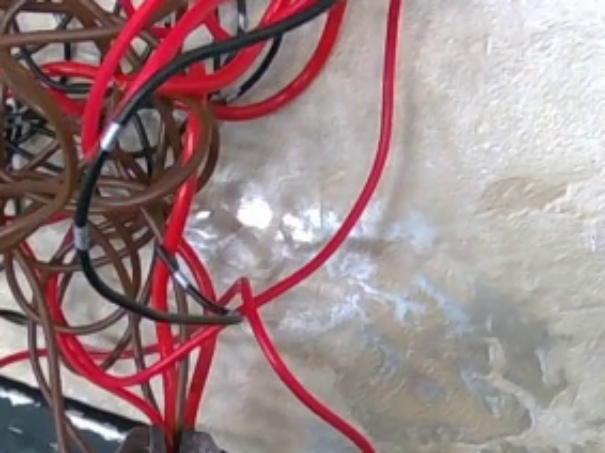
How far would I have to move to get from the spot at pixel [591, 206] to the spot at pixel [432, 360] in a straight line (metres)? -> about 0.039 m
how far apart the spot at pixel [524, 387] and the spot at pixel [154, 178]
Give it in metres. -> about 0.080 m
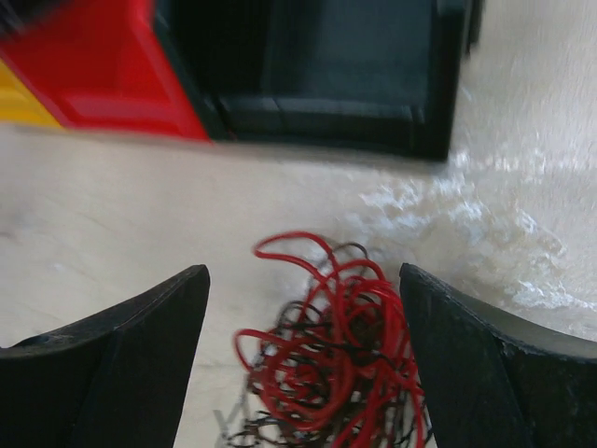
How far would I have to move to get from the spot at pixel [468, 285] to the spot at pixel [423, 176] in a straight line (metres)? -> about 0.056 m
how far apart the spot at pixel [453, 257] and the spot at pixel [534, 422]
Give it in metres. -> about 0.118 m
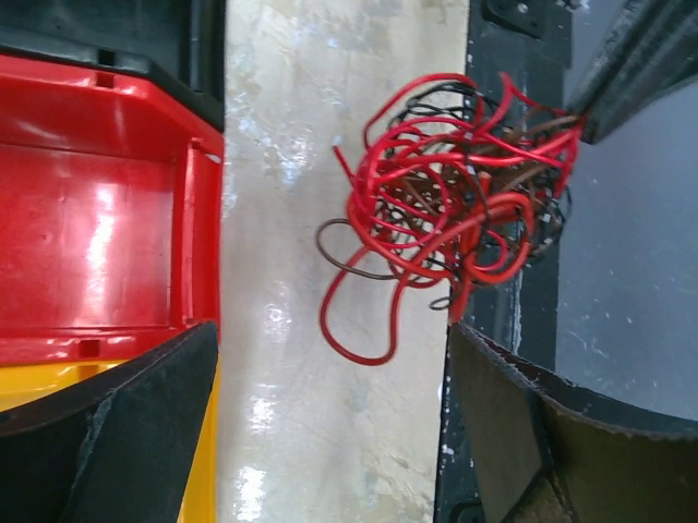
How far would I have to move to get from the spot at pixel [574, 252] to the spot at pixel [308, 453] in a straight line (metres)? -> about 0.294 m
how far apart the spot at pixel [288, 337] and the spot at pixel [502, 88]
Give it in metres. -> about 0.292 m
